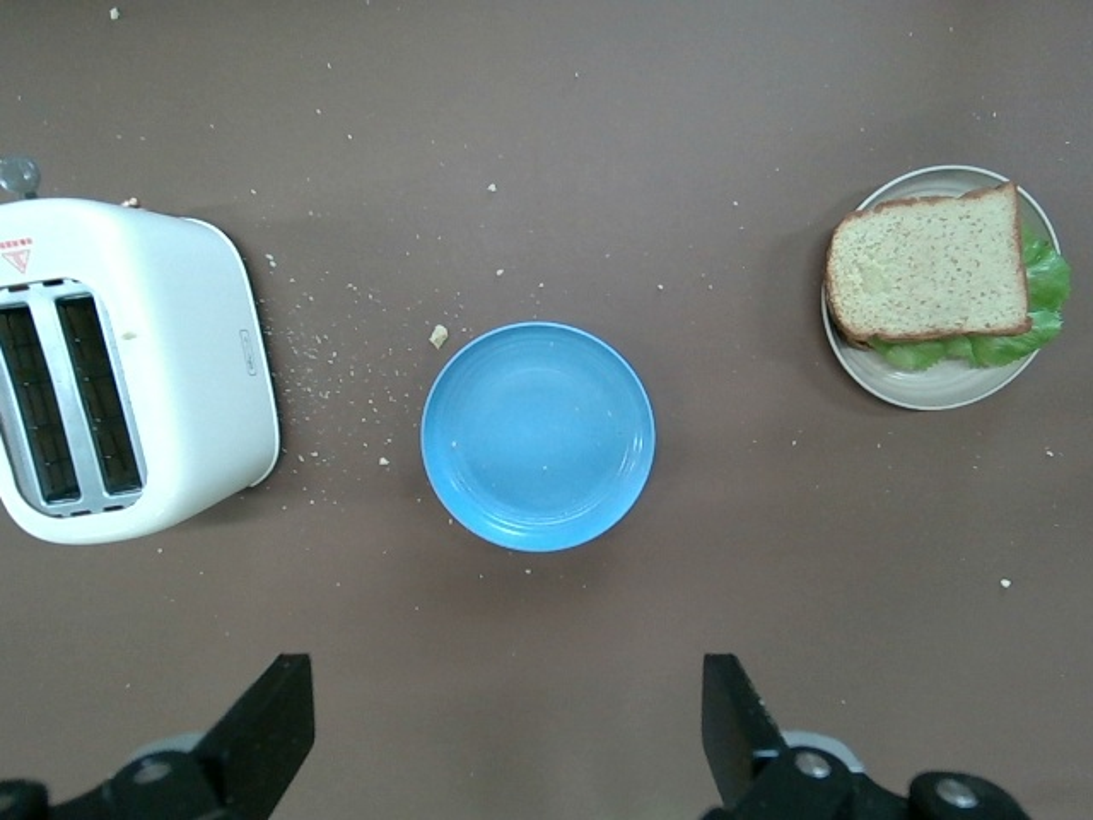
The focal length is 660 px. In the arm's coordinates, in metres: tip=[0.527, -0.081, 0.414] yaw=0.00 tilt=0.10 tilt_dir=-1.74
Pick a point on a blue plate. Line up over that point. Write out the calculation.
Blue plate: at (537, 426)
Spot straight below the gripper: (548, 399)
Offset right in the picture ≈ -0.010 m
Offset up in the picture ≈ -0.023 m
Picture right, in the arm's axes = (cos(yaw), sin(yaw)) = (cos(0.00), sin(0.00)) = (1.000, 0.000)
Picture up, in the arm's axes = (-sin(yaw), cos(yaw)) = (0.000, 1.000)
Move = offset right * picture right + offset up * picture up = -0.010 * (1.000, 0.000) + (-0.023) * (0.000, 1.000) = (-0.010, -0.023) m
New position = tip + move = (0.527, -0.081) + (-0.010, -0.023) = (0.517, -0.104) m
Distance to move = sqrt((-0.010)^2 + (-0.023)^2) = 0.025 m
Lined up before the move (within 0.02 m)? 0.025 >= 0.02, so no
